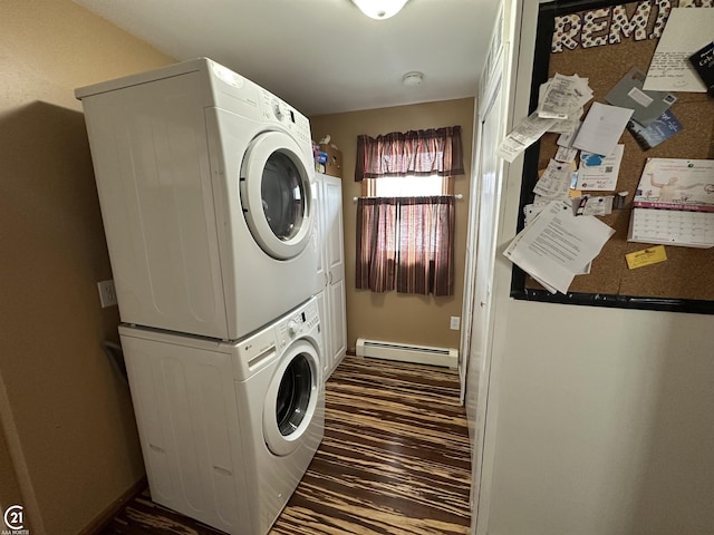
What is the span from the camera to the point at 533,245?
0.89 metres

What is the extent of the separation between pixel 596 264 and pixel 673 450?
66 centimetres

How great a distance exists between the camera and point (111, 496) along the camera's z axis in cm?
133

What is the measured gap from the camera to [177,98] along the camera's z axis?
913 millimetres

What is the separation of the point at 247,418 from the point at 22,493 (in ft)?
2.86

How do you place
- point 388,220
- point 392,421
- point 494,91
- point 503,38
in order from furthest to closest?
point 388,220 > point 392,421 > point 494,91 > point 503,38

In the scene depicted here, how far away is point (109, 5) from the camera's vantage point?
1200 mm

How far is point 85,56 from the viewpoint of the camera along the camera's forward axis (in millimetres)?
1217

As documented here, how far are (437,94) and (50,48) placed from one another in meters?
2.14

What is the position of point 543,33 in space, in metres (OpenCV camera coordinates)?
(0.51, -0.64, 0.79)

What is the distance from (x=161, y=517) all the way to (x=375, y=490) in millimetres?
1015

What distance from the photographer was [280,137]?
3.75 ft

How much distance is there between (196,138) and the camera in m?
0.92

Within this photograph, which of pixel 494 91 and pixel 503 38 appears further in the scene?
pixel 494 91

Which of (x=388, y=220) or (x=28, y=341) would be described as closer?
(x=28, y=341)

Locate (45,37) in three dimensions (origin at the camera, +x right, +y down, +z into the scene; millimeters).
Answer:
(-1176, -869, 1080)

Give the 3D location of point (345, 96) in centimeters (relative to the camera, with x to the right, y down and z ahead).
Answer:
(-9, -130, 218)

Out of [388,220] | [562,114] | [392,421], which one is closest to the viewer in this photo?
[562,114]

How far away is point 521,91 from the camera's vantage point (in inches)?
32.7

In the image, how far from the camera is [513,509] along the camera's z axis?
108 cm

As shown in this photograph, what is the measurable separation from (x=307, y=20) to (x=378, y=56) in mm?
477

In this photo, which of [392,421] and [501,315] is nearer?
[501,315]

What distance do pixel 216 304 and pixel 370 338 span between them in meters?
1.97
